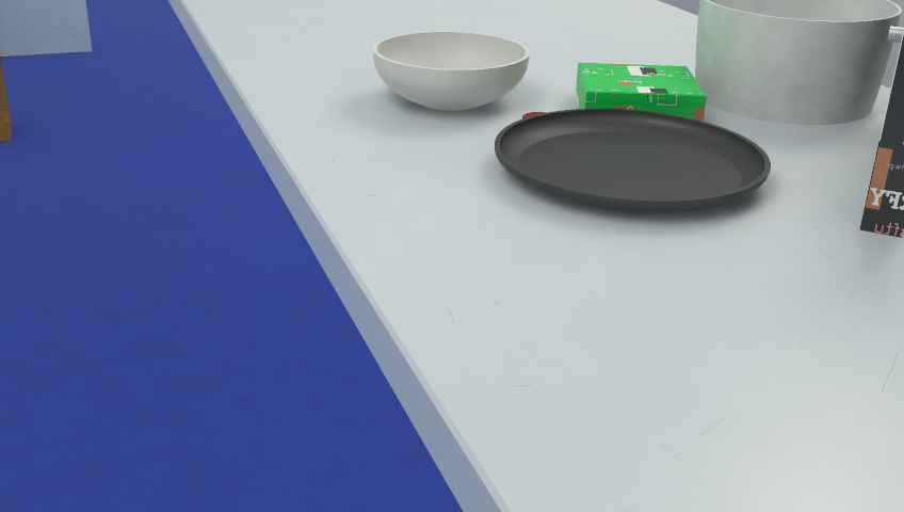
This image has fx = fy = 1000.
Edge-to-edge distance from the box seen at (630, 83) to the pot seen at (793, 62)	11 millimeters
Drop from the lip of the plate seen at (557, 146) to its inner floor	12 millimeters
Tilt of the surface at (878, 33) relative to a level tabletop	88°
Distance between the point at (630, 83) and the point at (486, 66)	121 millimeters
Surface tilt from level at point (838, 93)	85°
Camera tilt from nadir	64°
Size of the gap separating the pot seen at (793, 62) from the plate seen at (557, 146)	73 millimeters
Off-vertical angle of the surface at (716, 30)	3°
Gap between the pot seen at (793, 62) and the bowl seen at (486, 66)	132 millimeters
